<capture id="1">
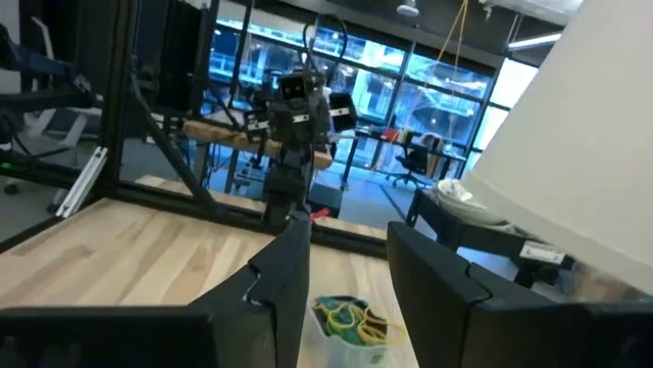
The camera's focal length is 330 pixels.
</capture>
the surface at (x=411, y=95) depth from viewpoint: 4.8 metres
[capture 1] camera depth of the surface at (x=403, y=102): 4.8 metres
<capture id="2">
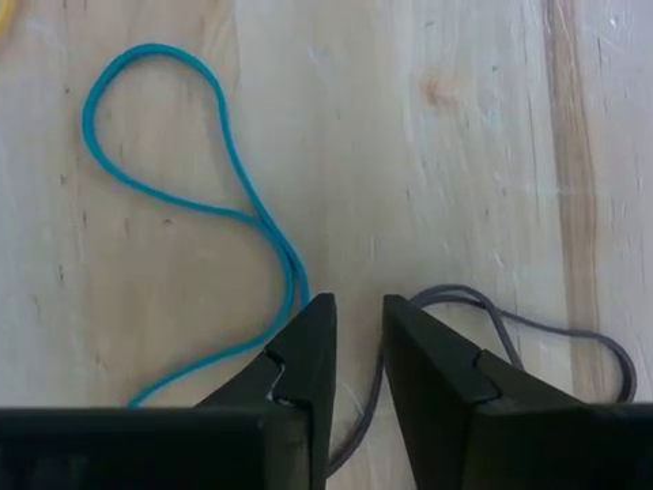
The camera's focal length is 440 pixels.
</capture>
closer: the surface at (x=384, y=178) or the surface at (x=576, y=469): the surface at (x=576, y=469)
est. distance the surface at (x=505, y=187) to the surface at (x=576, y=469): 0.1 metres
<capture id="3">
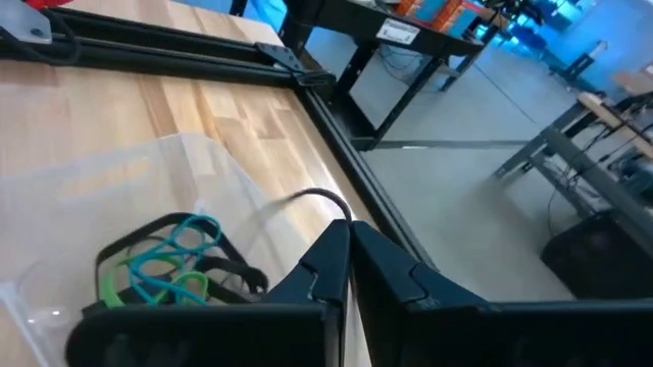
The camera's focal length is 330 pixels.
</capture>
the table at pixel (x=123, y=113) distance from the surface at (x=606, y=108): 2.8 metres
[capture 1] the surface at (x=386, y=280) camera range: 0.7 metres
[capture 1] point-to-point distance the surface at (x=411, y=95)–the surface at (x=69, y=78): 4.5 metres
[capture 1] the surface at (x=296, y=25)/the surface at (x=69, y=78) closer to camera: the surface at (x=69, y=78)
